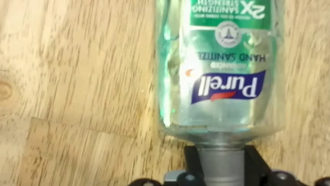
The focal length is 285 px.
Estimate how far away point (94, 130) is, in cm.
17.4
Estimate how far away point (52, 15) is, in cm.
17.3
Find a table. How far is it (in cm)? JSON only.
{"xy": [85, 86], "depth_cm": 17.4}
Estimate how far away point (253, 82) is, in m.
0.141
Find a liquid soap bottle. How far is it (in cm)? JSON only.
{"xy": [223, 66], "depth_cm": 14.0}
